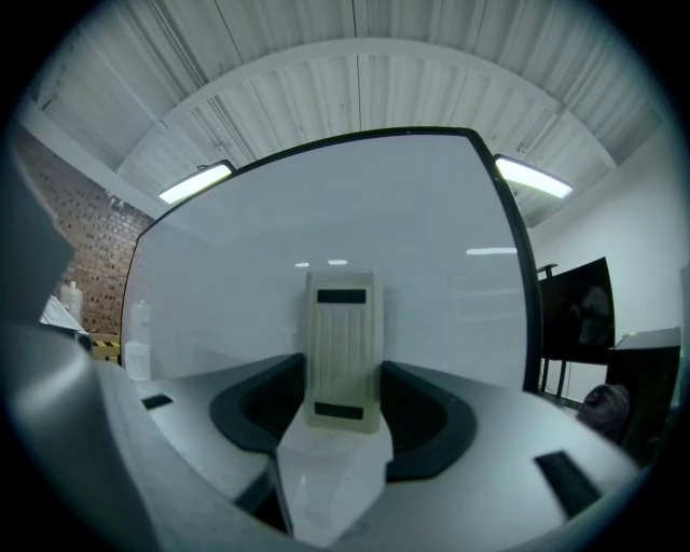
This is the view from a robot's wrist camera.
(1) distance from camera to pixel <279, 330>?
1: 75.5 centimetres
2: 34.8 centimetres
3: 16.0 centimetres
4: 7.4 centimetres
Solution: 3
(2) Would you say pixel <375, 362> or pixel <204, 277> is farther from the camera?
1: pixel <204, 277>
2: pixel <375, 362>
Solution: 1
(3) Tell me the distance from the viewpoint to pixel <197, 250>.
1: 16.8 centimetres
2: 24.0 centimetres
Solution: 2
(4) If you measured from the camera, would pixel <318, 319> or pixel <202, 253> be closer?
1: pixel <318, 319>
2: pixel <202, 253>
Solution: 1
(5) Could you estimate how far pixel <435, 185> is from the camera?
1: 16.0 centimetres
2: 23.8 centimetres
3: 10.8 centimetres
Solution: 1
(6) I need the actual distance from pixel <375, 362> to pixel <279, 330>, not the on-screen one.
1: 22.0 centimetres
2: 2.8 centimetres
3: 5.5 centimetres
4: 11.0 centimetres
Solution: 4
